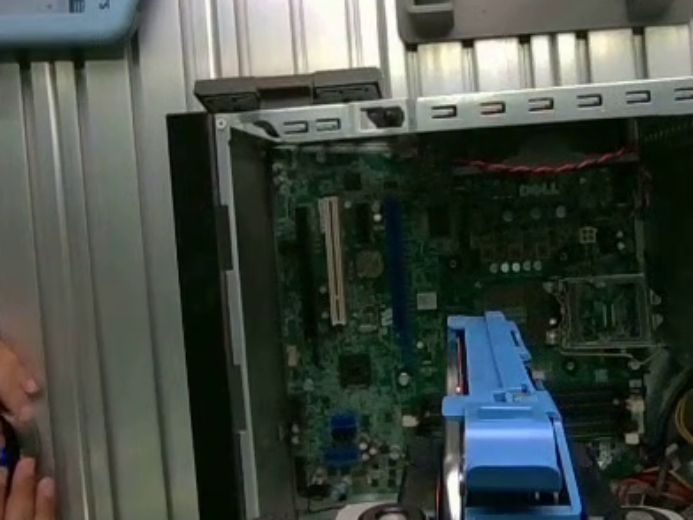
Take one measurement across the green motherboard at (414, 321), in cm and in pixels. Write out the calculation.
Actual span ≈ 24.8 cm
Opposite edges: (282, 331), (651, 304)
Span in pixels = √((651 − 282)² + (331 − 304)²) = 370 px
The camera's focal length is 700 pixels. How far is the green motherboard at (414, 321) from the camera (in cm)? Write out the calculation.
Depth = focal length × actual span ÷ span in pixels = 700 × 24.8 ÷ 370 = 46.9 cm
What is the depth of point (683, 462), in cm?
46.7
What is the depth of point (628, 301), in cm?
46.9
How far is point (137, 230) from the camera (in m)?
0.500
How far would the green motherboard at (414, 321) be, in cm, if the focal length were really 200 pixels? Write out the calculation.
Depth = focal length × actual span ÷ span in pixels = 200 × 24.8 ÷ 370 = 13.4 cm
